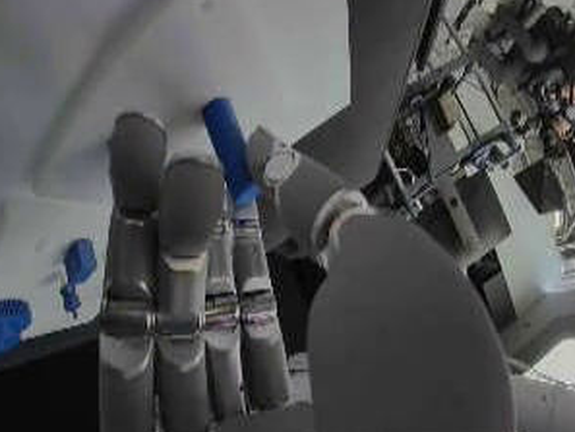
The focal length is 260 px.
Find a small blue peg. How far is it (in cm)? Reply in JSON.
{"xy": [229, 152], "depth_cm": 11.2}
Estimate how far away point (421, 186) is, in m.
1.16
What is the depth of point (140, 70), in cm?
8.0
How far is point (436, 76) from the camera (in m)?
0.94
